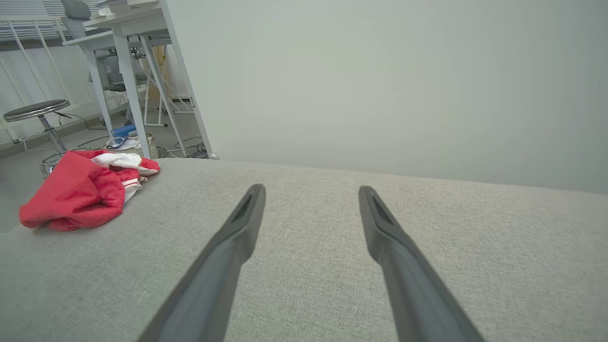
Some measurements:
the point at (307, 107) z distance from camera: 25.6 inches.
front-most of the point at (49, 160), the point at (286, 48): The point at (286, 48).
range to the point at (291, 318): 8.2 inches.
